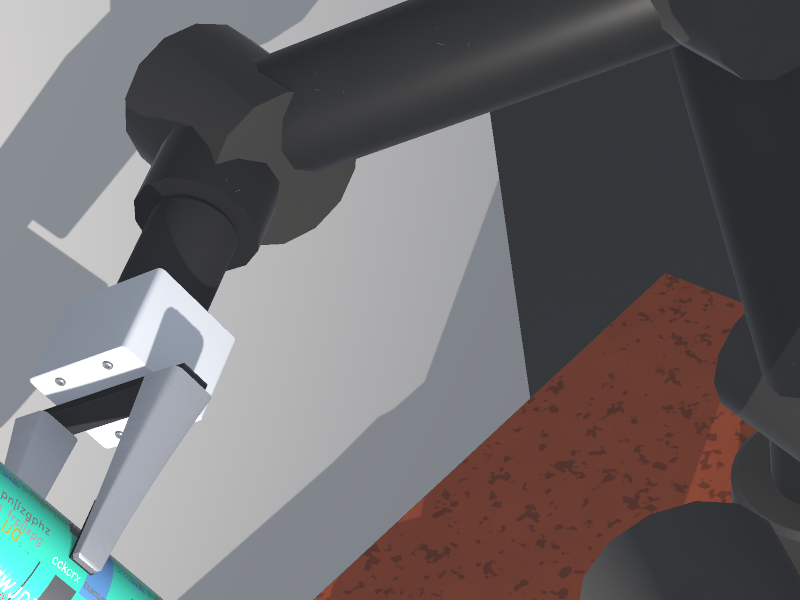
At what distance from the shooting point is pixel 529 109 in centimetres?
292.1

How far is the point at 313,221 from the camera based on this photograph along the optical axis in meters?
1.043

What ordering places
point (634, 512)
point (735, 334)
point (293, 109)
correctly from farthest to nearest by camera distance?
1. point (634, 512)
2. point (735, 334)
3. point (293, 109)

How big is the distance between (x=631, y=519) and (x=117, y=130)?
0.399 meters

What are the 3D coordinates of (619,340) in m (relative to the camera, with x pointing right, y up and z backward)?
(0.152, -0.028, -1.365)

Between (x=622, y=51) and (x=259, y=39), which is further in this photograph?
(x=259, y=39)

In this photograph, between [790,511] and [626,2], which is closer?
[626,2]

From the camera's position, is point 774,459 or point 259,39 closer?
point 774,459

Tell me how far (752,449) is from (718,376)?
0.253 feet

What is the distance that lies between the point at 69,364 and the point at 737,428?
0.523m

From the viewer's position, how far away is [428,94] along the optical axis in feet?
3.179

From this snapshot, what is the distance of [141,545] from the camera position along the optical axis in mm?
1331

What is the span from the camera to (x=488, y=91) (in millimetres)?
964

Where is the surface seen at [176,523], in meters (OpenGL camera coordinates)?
(-0.154, -0.154, -1.351)

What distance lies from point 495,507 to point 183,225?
371mm

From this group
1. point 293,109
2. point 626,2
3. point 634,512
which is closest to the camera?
point 626,2

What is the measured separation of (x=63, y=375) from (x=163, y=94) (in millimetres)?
179

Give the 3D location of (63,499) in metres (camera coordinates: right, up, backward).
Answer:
(-0.215, -0.128, -1.258)

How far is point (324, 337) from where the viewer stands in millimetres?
1407

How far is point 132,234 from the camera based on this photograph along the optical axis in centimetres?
122.4

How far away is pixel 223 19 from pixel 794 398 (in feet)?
1.374

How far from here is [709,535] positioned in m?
0.617

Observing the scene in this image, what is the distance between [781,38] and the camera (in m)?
0.909
